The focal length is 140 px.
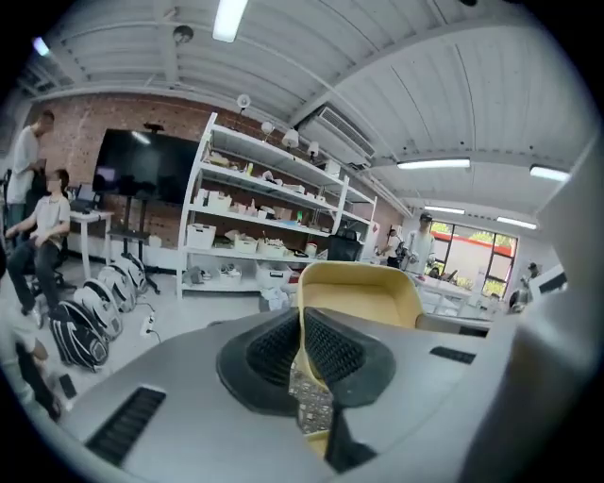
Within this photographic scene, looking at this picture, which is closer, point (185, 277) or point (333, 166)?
point (185, 277)

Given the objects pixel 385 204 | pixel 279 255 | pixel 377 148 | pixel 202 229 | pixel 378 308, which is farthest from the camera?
pixel 385 204

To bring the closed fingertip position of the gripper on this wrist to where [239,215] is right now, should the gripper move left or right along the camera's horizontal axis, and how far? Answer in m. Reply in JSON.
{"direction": "left", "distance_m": 0.632}

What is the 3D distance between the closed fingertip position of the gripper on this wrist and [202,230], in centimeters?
144.0

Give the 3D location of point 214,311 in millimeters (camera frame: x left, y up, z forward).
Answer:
(861, -751, 1240)

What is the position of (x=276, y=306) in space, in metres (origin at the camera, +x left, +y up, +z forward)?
(0.225, -0.698, 1.378)

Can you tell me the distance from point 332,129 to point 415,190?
10.530 feet

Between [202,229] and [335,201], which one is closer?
[202,229]

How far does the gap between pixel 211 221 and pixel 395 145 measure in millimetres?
3268

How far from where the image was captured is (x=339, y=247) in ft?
6.600

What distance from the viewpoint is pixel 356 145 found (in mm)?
1981

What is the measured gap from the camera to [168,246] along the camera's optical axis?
60.54 inches

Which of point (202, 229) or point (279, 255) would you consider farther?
point (279, 255)

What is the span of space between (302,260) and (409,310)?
183.1 centimetres

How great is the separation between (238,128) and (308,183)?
1425 millimetres

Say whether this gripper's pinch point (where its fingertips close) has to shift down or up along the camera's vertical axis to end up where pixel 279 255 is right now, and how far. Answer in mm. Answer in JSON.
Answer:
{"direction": "down", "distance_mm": 147}

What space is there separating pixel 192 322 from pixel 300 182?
239.4 cm

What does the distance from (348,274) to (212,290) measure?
1.675 m

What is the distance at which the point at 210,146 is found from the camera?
1.495 metres

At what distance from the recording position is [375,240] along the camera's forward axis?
2939 mm

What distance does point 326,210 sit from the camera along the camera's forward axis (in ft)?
8.424

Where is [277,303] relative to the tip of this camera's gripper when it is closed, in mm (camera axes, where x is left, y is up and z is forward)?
(224, -616, 1276)

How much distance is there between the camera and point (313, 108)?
154.7 cm

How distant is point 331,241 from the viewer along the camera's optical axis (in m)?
2.017

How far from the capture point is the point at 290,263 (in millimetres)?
2526

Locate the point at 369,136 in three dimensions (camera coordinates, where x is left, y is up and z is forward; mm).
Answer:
(-1230, 1788, 2010)

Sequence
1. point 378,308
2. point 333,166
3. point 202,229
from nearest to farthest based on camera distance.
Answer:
point 378,308, point 202,229, point 333,166
